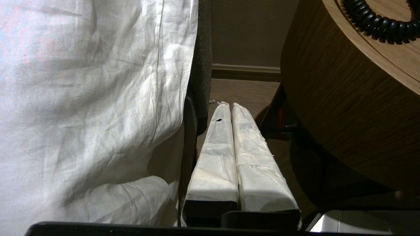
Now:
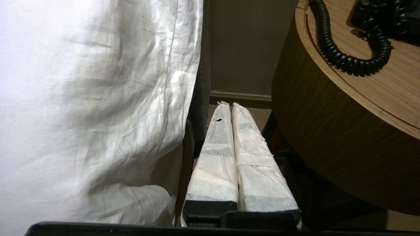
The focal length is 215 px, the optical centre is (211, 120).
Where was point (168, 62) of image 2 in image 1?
[159, 33]
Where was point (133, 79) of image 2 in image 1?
[115, 56]
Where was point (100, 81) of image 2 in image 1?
[69, 62]
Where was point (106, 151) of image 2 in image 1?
[84, 150]
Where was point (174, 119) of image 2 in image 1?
[170, 102]
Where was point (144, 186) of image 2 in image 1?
[139, 179]
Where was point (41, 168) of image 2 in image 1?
out of view
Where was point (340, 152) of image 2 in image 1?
[361, 135]
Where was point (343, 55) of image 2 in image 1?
[377, 17]
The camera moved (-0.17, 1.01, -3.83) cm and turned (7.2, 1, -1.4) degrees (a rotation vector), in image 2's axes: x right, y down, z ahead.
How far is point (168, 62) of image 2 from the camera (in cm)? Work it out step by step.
Same point in image 1: (159, 33)
Lens distortion: small
Corrected for the turn = (159, 33) rotated by (-7.2, -1, 1.4) degrees = (159, 62)
Shift in x = 159 - 168 = -9 px, too small to triangulate
Depth by eye ≈ 25.9 cm
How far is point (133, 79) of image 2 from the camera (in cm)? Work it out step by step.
Same point in image 1: (115, 56)
Lens distortion: small
Corrected for the turn = (115, 56) rotated by (-7.2, -1, 1.4) degrees = (115, 82)
Shift in x = 115 - 133 = -18 px
Pixels from centre = 115 - 211 = -96 px
Depth = (focal length × move right - pixels from centre × move ahead) / shift = (215 × (-0.17) - (-96) × (-3.83)) / (-18) = (-36.55 - 367.68) / (-18) = -404.23 / (-18) = 22.5 cm
